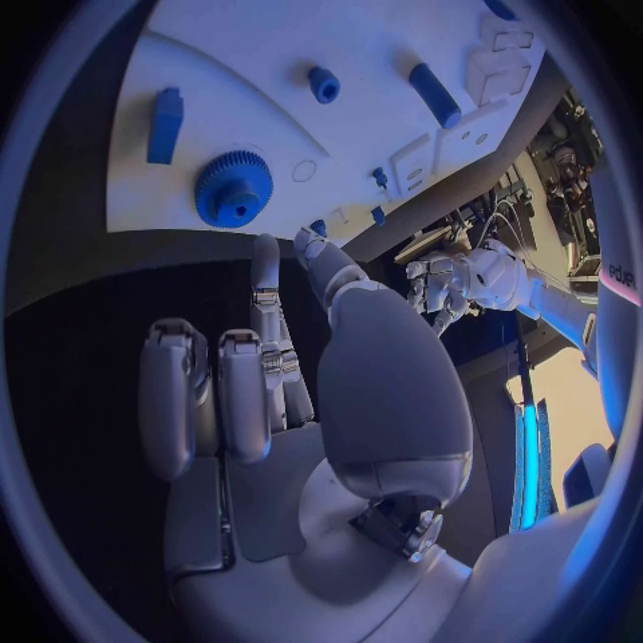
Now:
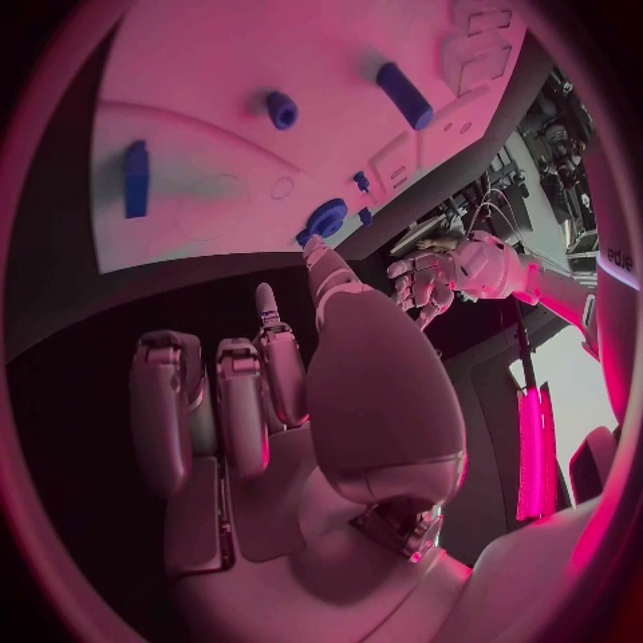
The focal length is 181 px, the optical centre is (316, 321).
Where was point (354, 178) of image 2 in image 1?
[373, 174]
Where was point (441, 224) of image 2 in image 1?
[446, 235]
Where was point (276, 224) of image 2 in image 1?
[293, 209]
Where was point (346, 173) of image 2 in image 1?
[366, 166]
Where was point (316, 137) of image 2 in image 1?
[347, 122]
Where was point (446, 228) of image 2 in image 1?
[451, 240]
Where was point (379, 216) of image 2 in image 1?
[391, 217]
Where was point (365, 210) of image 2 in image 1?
[378, 209]
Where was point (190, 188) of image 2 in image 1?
[215, 151]
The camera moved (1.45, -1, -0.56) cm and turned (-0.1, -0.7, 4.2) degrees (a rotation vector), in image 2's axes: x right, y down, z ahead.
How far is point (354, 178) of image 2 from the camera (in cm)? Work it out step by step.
Same point in image 1: (373, 174)
Lens distortion: too large to triangulate
Depth by eye ≈ 18.6 cm
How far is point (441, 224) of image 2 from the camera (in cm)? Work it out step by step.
Same point in image 1: (446, 235)
Lens distortion: too large to triangulate
Depth by eye ≈ 133.4 cm
